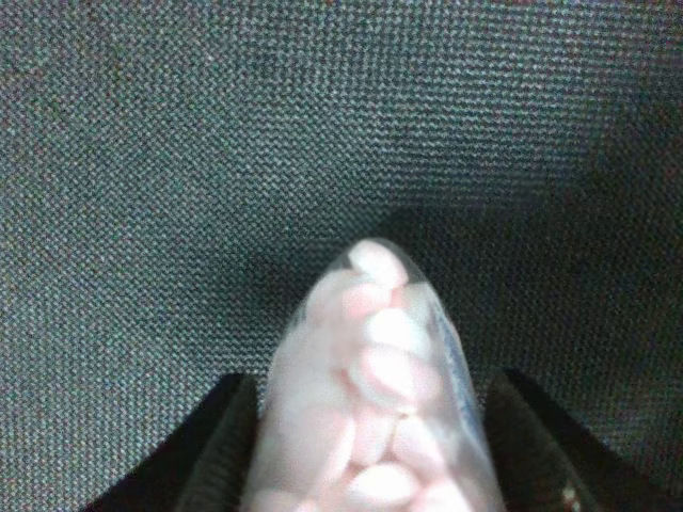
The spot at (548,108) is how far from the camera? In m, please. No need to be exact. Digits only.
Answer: 0.13
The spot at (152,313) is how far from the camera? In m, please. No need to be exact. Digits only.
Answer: 0.14
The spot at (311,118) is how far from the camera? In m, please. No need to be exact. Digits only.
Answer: 0.13
